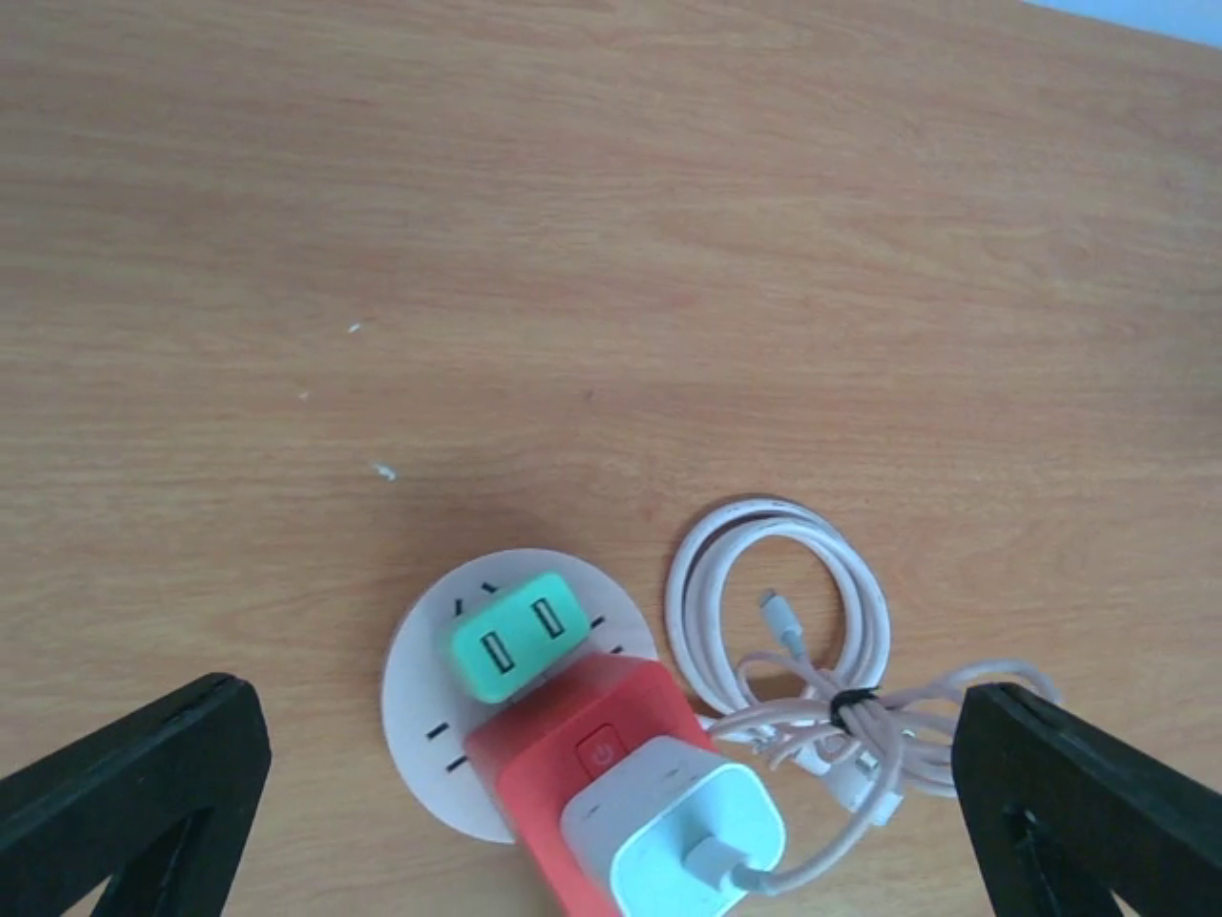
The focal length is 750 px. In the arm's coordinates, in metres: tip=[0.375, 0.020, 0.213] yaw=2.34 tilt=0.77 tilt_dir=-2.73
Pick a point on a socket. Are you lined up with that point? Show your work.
Socket: at (430, 715)
Spot straight below the gripper: (465, 680)
Offset right in the image ≈ -0.005 m
Offset up in the image ≈ -0.013 m
Image right, in the arm's axes = (cos(yaw), sin(yaw)) = (cos(2.34), sin(2.34)) = (-0.696, 0.718)
Image up, in the arm's axes = (-sin(yaw), cos(yaw)) = (-0.718, -0.696)
Move = offset right × image right + offset up × image up = -0.005 × (-0.696, 0.718) + (-0.013) × (-0.718, -0.696) = (0.013, 0.005) m
Target = tip + move = (0.375, 0.020) + (0.013, 0.005) = (0.388, 0.025) m
Distance to move = √(0.013² + 0.005²) = 0.014 m
Lined up (within 0.02 m)? 0.014 < 0.02, so yes
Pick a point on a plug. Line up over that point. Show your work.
Plug: at (503, 644)
Spot straight below the gripper: (465, 680)
Offset right in the image ≈ 0.010 m
Offset up in the image ≈ 0.010 m
Image right, in the arm's axes = (cos(yaw), sin(yaw)) = (cos(2.34), sin(2.34)) = (-0.696, 0.718)
Image up, in the arm's axes = (-sin(yaw), cos(yaw)) = (-0.718, -0.696)
Move = offset right × image right + offset up × image up = 0.010 × (-0.696, 0.718) + 0.010 × (-0.718, -0.696) = (-0.014, 0.000) m
Target = tip + move = (0.375, 0.020) + (-0.014, 0.000) = (0.361, 0.020) m
Distance to move = √((-0.014)² + 0.000²) = 0.014 m
Lined up to begin with (within 0.02 m)? 0.014 < 0.02, so yes
